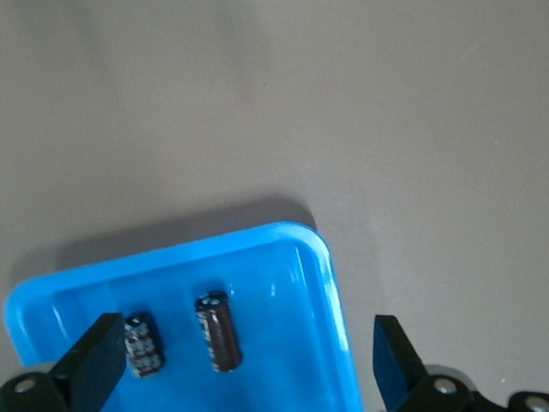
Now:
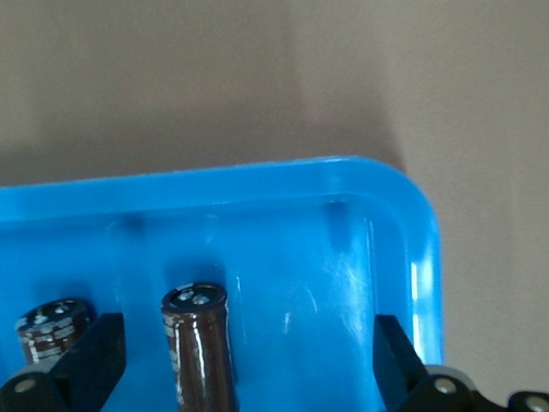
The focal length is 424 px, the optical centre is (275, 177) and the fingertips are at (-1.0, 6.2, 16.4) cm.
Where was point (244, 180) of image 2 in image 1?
[230, 242]
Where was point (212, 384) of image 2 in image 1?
[227, 344]
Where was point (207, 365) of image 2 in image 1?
[223, 336]
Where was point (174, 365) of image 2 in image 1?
[206, 338]
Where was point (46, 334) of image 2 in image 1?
[135, 334]
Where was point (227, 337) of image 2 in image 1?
[231, 319]
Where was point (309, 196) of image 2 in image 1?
[263, 245]
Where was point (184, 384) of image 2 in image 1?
[213, 346]
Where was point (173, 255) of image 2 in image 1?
[196, 281]
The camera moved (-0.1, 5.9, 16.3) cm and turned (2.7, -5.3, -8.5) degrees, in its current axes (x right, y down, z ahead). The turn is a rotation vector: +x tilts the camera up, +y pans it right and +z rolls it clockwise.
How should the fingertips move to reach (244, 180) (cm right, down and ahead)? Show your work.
Match in image 1: (230, 242)
Lens distortion: small
Corrected for the turn = (230, 242) rotated by (-2.7, 5.3, 8.5) degrees = (258, 258)
Parallax in y = 258 - 180 = 78 px
Pixels from centre = 258 - 177 = 81 px
Depth = (focal length * move down - pixels from centre * move ahead) / parallax = (424 * 5.9 - 81 * 16.3) / 78 = (2501.6 - 1320.3) / 78 = 1181.3 / 78 = 15.1 cm
Right of the camera = (x - centre x) * depth / focal length = (244 - 275) * 15.1 / 424 = -1.1 cm
Down from the camera = (y - centre y) * depth / focal length = (180 - 177) * 15.1 / 424 = 0.1 cm
From the fingertips = (right, down, depth) - fingertips = (-1.1, 0.1, 15.1) - (-1.0, 6.2, 16.4) = (-0.1, -6.1, -1.3) cm
Between the fingers? no
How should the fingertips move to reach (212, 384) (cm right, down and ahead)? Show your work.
Match in image 1: (227, 344)
Lens distortion: small
Corrected for the turn = (227, 344) rotated by (-2.7, 5.3, 8.5) degrees = (240, 360)
Parallax in x = 240 - 212 = 28 px
Pixels from centre = 240 - 275 = -35 px
Depth = (focal length * move right - pixels from centre * move ahead) / parallax = (424 * (-0.1) - (-35) * 16.3) / 28 = (-42.4 - (-570.5)) / 28 = 528.1 / 28 = 18.9 cm
Right of the camera = (x - centre x) * depth / focal length = (212 - 275) * 18.9 / 424 = -2.8 cm
Down from the camera = (y - centre y) * depth / focal length = (384 - 177) * 18.9 / 424 = 9.2 cm
From the fingertips = (right, down, depth) - fingertips = (-2.8, 9.2, 18.9) - (-1.0, 6.2, 16.4) = (-1.8, 3.0, 2.5) cm
Between the fingers? no
